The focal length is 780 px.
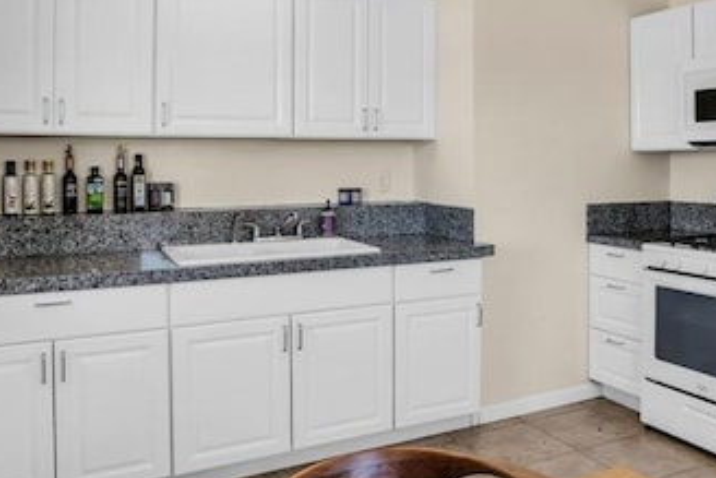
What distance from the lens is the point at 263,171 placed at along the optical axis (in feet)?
13.3

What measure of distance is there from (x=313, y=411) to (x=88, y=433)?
838mm

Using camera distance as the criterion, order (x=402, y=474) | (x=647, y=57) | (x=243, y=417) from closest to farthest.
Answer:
(x=402, y=474) < (x=243, y=417) < (x=647, y=57)

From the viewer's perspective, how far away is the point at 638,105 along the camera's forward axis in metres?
3.96

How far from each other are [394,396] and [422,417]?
191mm

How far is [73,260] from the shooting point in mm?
3416

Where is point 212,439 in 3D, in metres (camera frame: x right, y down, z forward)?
(-0.54, 0.78, 3.26)

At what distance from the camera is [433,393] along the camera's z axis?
11.9 feet

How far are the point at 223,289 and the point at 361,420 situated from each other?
2.77 feet

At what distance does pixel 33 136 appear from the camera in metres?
3.58

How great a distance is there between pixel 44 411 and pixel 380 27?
86.1 inches

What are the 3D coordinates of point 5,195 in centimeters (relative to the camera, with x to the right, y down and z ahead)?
(-144, -19, 356)

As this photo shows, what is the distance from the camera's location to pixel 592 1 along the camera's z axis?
12.8 feet

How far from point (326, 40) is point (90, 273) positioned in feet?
4.94

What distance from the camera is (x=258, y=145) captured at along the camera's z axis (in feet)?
13.2

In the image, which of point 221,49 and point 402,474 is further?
point 221,49

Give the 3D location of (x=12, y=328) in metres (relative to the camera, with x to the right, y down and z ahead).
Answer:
(-1.17, 0.30, 2.97)

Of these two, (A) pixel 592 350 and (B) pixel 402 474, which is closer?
(B) pixel 402 474

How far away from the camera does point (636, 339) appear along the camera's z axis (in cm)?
374

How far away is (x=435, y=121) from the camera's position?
4.00m

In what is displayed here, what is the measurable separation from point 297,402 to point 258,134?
123 cm

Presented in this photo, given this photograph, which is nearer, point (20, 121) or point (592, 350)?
point (20, 121)

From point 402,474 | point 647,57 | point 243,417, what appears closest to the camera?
point 402,474
